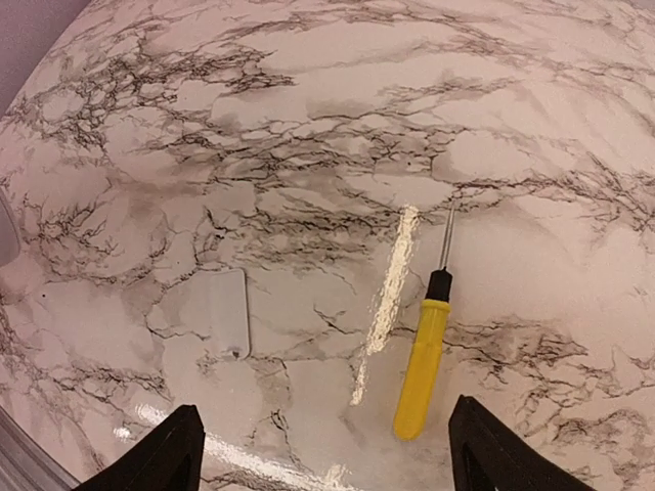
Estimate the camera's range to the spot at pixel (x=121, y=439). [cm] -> Depth: 20.5 centimetres.
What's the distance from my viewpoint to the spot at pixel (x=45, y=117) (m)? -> 0.365 metres from the camera.
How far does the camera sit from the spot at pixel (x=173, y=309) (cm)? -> That's 23.4 centimetres.
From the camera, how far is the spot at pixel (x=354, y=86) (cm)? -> 27.6 centimetres, roughly.
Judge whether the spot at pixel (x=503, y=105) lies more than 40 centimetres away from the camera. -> nope
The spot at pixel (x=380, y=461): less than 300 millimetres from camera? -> yep
